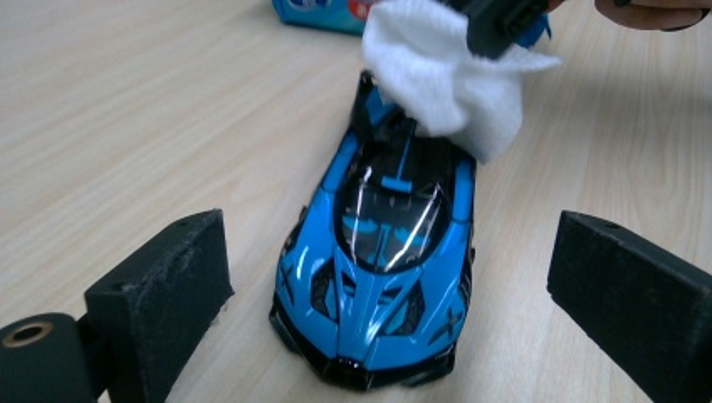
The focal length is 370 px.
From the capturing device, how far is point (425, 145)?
15.8 cm

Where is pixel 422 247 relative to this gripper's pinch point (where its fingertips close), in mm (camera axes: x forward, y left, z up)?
(19, -14, -9)

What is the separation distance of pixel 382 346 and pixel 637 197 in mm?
162

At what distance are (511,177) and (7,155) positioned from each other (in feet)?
0.855

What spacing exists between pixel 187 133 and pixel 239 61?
81 millimetres

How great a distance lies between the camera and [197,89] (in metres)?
0.231

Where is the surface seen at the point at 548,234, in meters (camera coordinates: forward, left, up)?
(0.168, -0.089, -0.015)

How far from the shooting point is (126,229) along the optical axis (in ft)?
0.523

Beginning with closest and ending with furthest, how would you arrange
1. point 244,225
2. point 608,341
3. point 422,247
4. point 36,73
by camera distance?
point 608,341 < point 422,247 < point 244,225 < point 36,73

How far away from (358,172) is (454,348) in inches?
2.97

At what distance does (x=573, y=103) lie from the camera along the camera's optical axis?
0.787ft

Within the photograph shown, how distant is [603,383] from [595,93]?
20.1 cm

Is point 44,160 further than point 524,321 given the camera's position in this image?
Yes

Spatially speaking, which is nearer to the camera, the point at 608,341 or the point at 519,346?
the point at 608,341

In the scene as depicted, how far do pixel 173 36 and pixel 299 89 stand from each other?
0.122m

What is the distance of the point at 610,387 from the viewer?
12.6cm

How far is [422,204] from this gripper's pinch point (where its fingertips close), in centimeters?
3.4

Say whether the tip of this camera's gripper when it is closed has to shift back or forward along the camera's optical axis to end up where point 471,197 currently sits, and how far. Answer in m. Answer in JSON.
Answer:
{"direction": "forward", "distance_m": 0.035}

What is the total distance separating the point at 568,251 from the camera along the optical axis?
8.8cm

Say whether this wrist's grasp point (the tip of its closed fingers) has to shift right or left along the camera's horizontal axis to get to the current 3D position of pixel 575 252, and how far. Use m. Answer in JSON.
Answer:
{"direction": "right", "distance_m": 0.042}

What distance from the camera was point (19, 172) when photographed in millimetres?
178

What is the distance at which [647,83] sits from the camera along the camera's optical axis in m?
0.261

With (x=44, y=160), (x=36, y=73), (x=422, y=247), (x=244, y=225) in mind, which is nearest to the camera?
(x=422, y=247)

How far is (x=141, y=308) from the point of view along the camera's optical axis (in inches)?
2.42

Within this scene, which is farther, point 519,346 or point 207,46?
point 207,46

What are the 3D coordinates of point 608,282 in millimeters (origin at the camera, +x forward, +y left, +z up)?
(76, -53, -17)

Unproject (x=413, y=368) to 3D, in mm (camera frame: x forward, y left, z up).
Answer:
(116, -18, -53)
